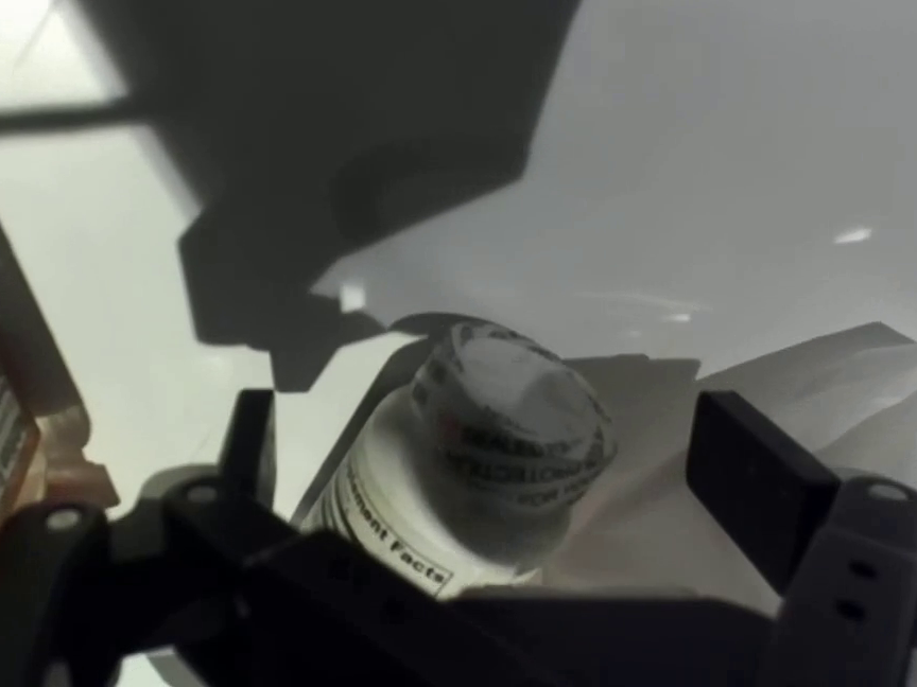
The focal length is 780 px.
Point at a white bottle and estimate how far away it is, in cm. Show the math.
Position in the image: (485, 444)
Endpoints: (377, 407), (565, 528)
Apparent span = √((565 − 377)² + (528 − 407)²) = 224 px
Real span ≈ 4.3 cm
Depth = focal length × real span / apparent span = 780 × 4.3 / 224 = 15.0 cm
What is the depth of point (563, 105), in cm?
14.6
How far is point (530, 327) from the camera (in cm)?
17.5
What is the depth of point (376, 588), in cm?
8.8
